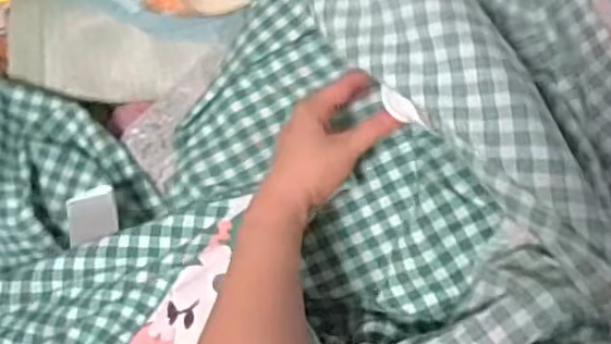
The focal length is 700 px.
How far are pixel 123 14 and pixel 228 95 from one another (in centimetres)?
18.6

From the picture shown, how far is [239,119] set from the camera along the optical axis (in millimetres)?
648

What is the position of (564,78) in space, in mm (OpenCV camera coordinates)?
(205, -75, 552)

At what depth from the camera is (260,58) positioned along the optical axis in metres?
0.640

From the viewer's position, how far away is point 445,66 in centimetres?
49.6

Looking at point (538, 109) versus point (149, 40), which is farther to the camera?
point (149, 40)

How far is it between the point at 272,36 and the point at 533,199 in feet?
0.940

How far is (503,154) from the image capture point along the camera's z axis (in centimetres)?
46.9

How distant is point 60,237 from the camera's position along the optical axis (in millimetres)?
703

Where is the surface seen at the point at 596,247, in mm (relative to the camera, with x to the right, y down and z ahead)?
(183, 47, 451)

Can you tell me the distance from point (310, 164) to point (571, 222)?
18.7 centimetres

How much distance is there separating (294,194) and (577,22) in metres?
0.293

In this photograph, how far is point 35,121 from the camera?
0.726 metres

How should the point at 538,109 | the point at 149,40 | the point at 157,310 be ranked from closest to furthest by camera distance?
the point at 538,109 → the point at 157,310 → the point at 149,40

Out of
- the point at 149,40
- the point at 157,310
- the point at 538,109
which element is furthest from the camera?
the point at 149,40

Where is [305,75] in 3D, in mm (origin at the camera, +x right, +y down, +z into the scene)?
(0, -90, 645)

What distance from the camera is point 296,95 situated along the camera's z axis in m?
0.646

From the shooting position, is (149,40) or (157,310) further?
(149,40)

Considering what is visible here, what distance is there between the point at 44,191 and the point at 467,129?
42.9 cm

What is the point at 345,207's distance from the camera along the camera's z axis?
0.638m

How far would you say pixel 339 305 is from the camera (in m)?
0.646

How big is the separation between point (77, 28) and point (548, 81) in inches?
19.33
